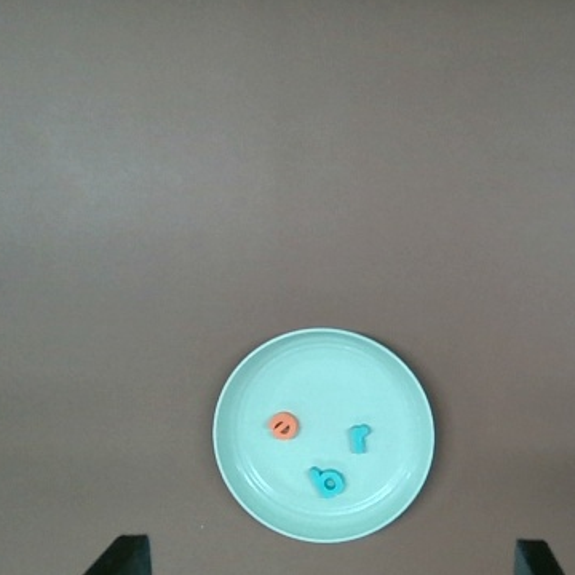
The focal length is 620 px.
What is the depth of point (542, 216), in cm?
54.4
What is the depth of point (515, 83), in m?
0.531
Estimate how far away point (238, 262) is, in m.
0.560
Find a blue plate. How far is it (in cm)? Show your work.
Pixel: (331, 481)
Edges: (214, 436), (433, 436)
Apparent size = 433 − 214 = 219 px
Actual size ≈ 19.7 cm
Distance from the camera = focal length × actual size ÷ apparent size = 620 × 19.7 ÷ 219 = 55.8 cm
